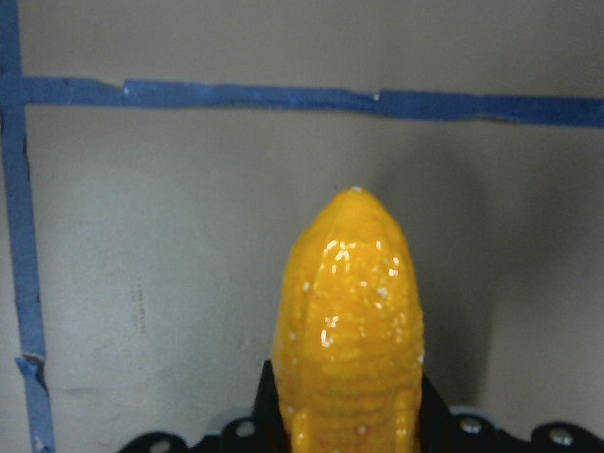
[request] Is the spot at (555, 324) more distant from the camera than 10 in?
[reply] no
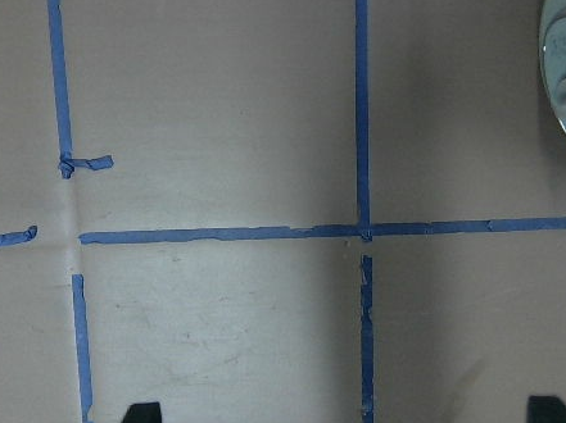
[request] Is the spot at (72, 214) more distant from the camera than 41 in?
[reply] no
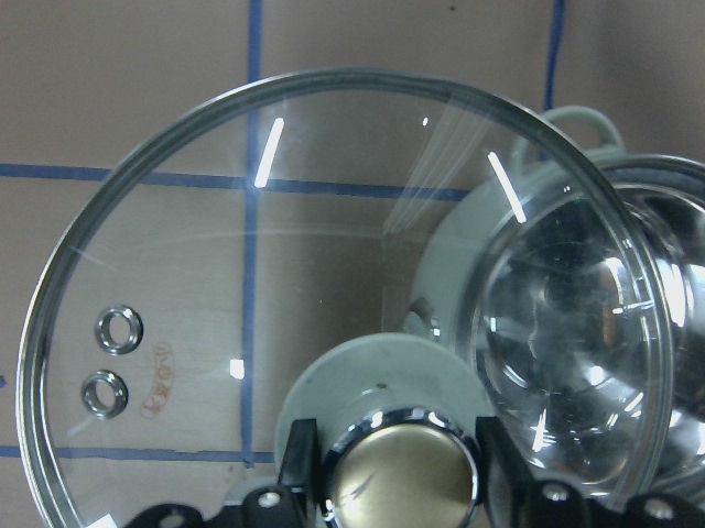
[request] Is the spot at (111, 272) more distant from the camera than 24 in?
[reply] no
